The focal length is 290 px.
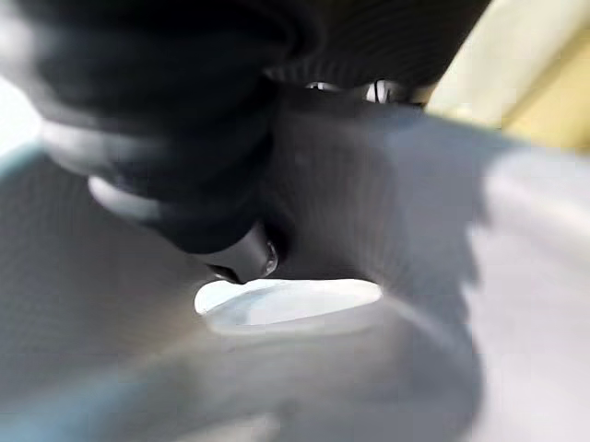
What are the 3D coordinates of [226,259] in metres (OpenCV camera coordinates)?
(-0.015, 0.007, 0.077)

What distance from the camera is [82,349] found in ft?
0.312

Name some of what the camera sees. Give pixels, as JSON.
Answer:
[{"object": "grey slipper", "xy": [386, 220]}]

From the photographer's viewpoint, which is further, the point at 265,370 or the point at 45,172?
the point at 265,370

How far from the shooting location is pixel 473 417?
80 mm

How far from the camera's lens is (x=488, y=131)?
0.237ft

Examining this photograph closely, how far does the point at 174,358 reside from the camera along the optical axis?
0.385ft

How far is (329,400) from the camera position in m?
0.115

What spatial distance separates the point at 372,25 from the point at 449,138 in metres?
0.032

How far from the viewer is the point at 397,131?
69mm

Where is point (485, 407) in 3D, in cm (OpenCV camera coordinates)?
(5.6, 4.8, 7.9)

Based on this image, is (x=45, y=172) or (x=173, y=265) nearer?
(x=45, y=172)

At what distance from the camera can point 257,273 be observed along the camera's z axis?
3.40 inches

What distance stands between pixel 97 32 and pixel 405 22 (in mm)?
59

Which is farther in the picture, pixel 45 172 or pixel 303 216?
pixel 303 216

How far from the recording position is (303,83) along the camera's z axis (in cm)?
7.7

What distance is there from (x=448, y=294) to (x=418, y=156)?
4.1cm
